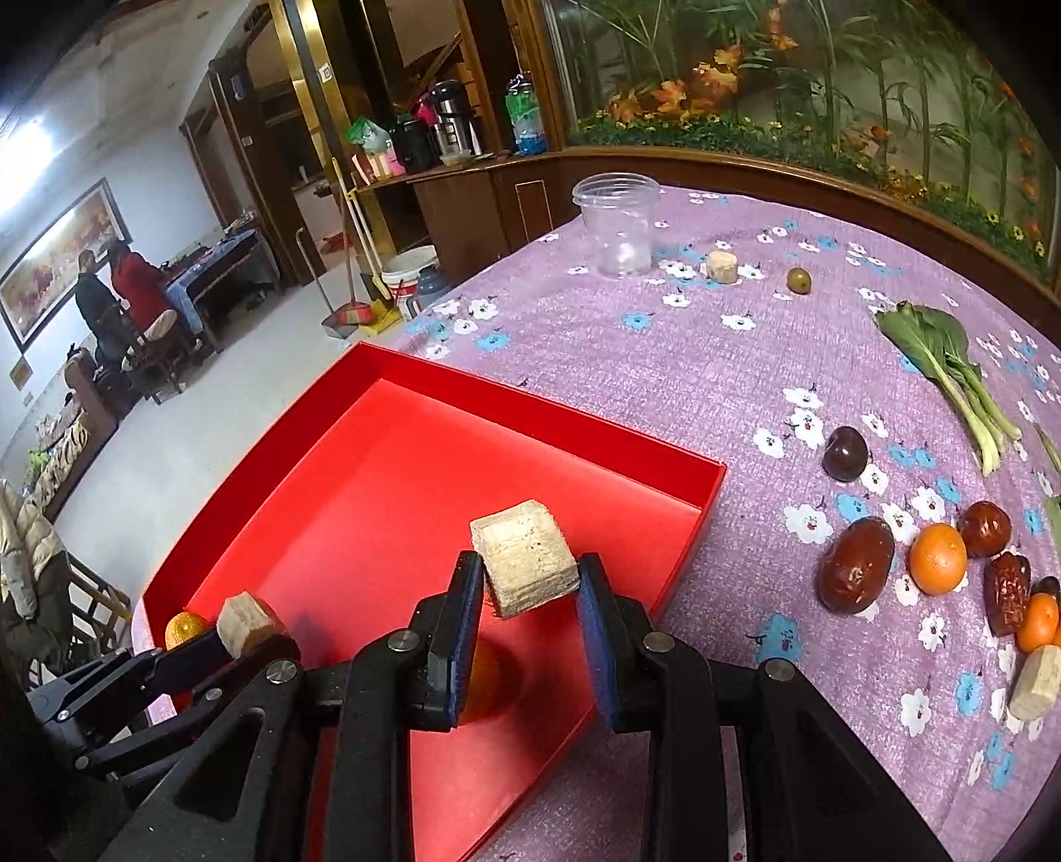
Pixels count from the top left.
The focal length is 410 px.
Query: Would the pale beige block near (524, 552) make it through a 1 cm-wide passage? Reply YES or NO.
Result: NO.
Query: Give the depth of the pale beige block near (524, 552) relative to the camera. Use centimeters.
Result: 10.8 cm.
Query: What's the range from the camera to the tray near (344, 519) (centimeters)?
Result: 20.3 cm.
